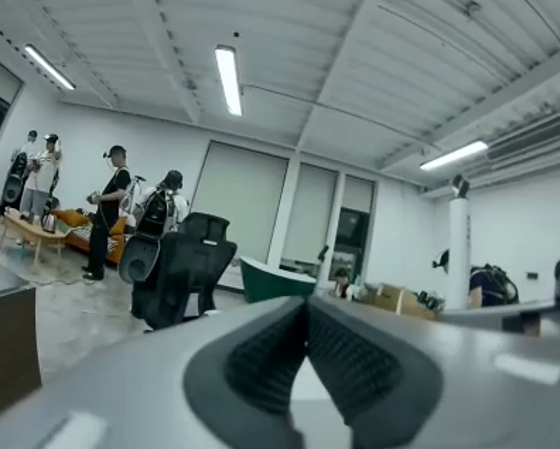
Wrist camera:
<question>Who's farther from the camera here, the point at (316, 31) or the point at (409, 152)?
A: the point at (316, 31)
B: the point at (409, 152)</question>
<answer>B</answer>
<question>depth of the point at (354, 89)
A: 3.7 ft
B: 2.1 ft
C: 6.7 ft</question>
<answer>C</answer>
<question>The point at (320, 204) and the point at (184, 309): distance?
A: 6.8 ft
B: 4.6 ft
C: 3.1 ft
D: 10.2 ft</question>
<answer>D</answer>
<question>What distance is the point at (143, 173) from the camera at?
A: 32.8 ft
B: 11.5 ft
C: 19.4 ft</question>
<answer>B</answer>
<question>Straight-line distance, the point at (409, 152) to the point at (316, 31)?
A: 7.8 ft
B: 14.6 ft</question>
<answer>A</answer>
